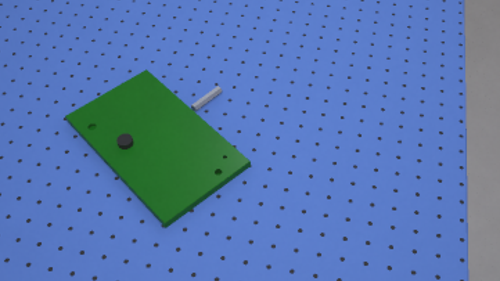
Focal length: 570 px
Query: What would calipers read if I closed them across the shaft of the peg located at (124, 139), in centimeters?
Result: 1.7
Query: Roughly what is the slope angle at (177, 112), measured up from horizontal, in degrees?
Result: 0
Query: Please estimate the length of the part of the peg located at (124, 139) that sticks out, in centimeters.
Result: 0.7
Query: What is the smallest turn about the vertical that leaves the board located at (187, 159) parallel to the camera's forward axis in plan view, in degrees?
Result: 40
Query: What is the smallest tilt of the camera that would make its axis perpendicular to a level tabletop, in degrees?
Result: 39
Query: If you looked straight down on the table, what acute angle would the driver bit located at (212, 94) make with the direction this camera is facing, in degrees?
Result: 46
